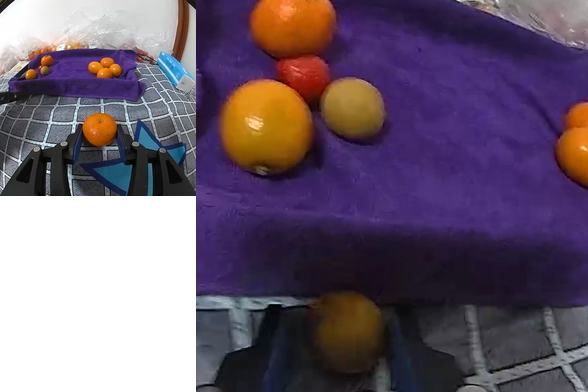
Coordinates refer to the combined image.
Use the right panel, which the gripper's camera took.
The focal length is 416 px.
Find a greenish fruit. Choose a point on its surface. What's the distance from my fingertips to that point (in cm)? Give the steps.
Where the fingertips would meet: pixel (337, 321), depth ≈ 13.1 cm
Greenish fruit: pixel (354, 107), depth ≈ 16.7 cm
Forward = object depth - fingertip depth = 16.7 - 13.1 = 3.6 cm
Right of the fingertips ≈ 0.7 cm
Down from the fingertips ≈ -7.8 cm
Straight-line distance = sqrt(forward^2 + right^2 + down^2) = sqrt(3.6^2 + 0.7^2 + (-7.8)^2) = 8.6 cm
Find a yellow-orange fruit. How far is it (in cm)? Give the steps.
Location: (266, 127)
Opposite edges: (220, 126), (313, 126)
Apparent size = 313 - 220 = 93 px
Real size ≈ 3.3 cm
Depth = focal length * real size / apparent size = 416 * 3.3 / 93 = 14.8 cm
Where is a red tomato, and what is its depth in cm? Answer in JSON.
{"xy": [303, 74], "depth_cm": 17.0}
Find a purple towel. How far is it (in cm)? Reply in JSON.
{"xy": [447, 148], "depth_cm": 19.7}
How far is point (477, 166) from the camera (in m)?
0.20
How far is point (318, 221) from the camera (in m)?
0.11
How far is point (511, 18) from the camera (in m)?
0.33
